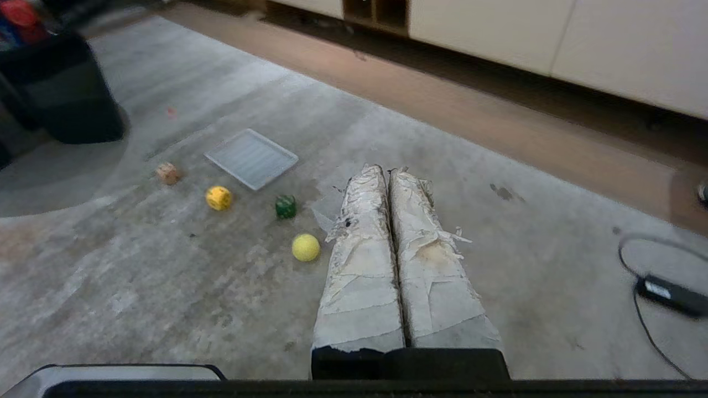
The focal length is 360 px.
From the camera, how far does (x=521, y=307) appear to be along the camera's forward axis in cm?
77.2

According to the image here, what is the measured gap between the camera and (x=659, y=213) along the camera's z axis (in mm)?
947

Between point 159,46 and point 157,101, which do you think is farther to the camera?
point 159,46

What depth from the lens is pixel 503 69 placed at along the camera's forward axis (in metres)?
1.500

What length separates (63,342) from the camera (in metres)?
0.758

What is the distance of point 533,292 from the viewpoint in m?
0.795

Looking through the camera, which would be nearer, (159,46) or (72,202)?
(72,202)

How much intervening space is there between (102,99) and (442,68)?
126.5 cm

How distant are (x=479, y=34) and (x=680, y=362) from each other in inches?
43.94

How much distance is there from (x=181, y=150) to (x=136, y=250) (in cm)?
41.5

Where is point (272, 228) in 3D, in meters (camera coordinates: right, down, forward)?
(-0.222, 0.073, 0.947)

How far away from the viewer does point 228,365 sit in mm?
711

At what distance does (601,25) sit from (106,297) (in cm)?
152.4

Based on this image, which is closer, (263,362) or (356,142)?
(263,362)

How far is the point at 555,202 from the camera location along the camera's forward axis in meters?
0.976

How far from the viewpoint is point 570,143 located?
1.155 m

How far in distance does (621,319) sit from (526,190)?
1.275 ft

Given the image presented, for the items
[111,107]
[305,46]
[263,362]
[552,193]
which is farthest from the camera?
[305,46]

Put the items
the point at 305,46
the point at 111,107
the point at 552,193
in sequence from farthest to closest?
the point at 305,46 → the point at 111,107 → the point at 552,193

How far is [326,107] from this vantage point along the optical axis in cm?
134.7

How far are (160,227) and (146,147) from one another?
1.305 ft

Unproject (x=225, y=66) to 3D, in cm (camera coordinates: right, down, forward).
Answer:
(-59.6, -61.2, 163.2)

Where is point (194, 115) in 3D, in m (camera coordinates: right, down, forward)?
(-0.607, -0.318, 1.345)
